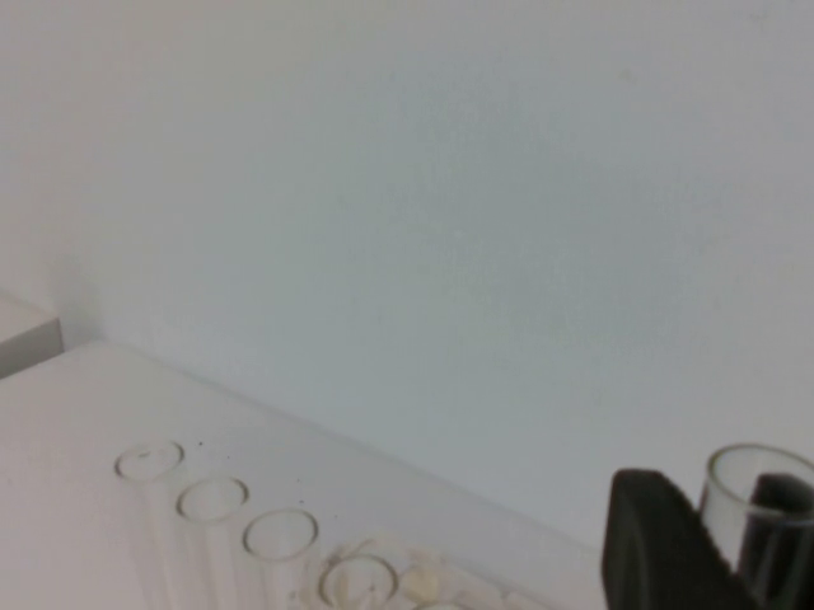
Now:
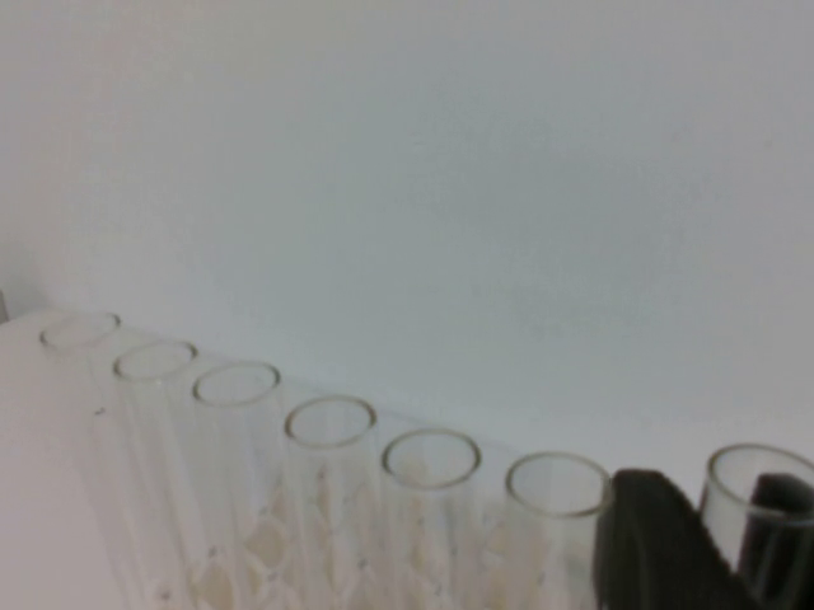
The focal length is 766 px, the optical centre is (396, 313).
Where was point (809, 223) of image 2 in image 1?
out of view
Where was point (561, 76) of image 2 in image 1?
[595, 188]
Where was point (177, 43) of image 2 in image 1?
[241, 121]
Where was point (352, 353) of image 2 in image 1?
[386, 417]
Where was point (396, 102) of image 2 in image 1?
[440, 195]
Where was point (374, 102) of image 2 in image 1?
[419, 193]
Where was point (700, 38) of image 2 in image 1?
[728, 167]
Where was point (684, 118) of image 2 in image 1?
[710, 237]
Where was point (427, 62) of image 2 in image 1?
[471, 163]
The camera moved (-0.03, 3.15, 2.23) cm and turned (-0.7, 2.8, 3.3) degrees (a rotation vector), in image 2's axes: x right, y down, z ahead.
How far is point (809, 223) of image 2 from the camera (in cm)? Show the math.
In image 1: out of view, so can't triangulate
Depth by eye ≈ 27.8 cm
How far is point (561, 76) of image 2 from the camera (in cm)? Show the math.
In image 1: (595, 188)
Lens distortion: small
Corrected for the turn = (595, 188) rotated by (0.7, -2.8, -3.3) degrees = (548, 170)
Disparity in y = 170 - 76 = 94 px
Pixels from centre = 170 - 313 = -143 px
Depth = (focal length × move down - pixels from centre × move ahead) / disparity = (766 × 3.15 - (-143) × 2.23) / 94 = (2412.9 - (-318.89)) / 94 = 2731.79 / 94 = 29.1 cm
